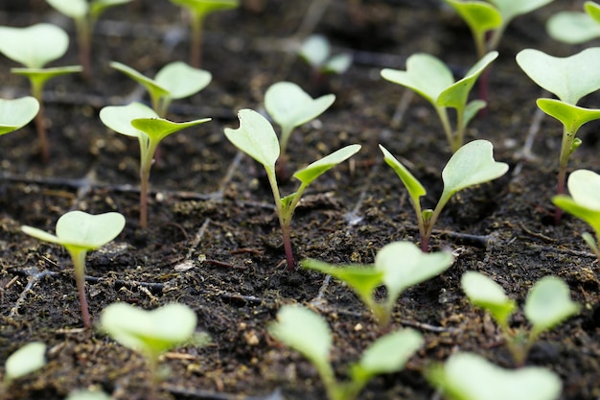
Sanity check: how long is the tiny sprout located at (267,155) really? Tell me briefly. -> 4.2 centimetres or so.
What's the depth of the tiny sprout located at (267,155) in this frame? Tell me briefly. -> About 29.1 centimetres from the camera.
